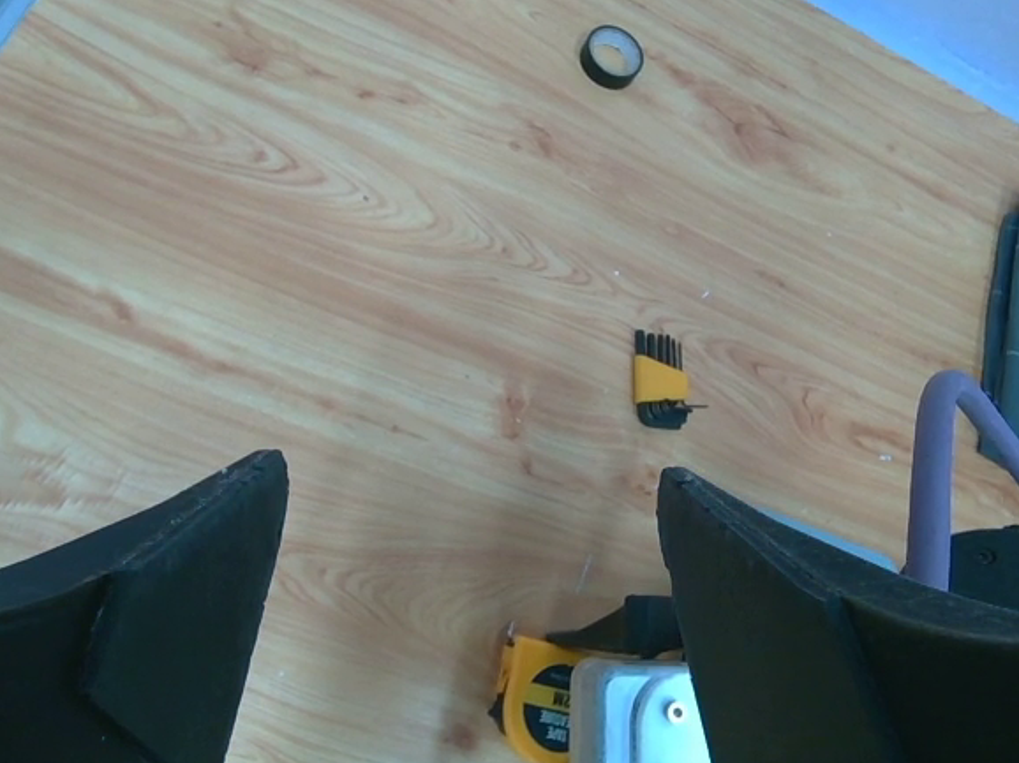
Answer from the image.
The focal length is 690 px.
Query: Toward the tape measure, does the black tape roll need to move up or down in the image? Answer in JSON.
Result: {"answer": "down"}
Query: Hey, can you tell me if the black tape roll is wider than 2.2 cm? Answer in JSON.
Result: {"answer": true}
